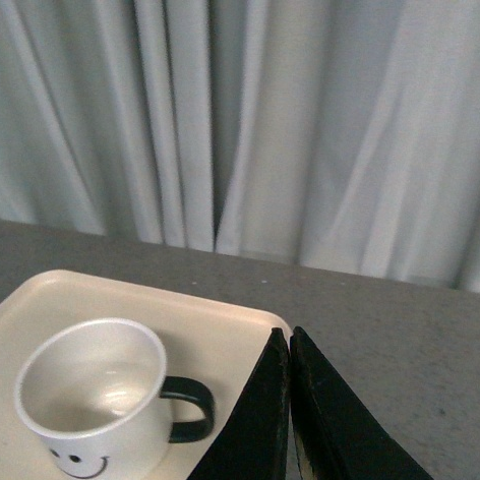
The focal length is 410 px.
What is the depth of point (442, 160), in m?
0.40
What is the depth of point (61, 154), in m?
0.49
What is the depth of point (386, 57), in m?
0.32
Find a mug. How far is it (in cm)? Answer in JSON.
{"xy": [94, 392], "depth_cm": 33.7}
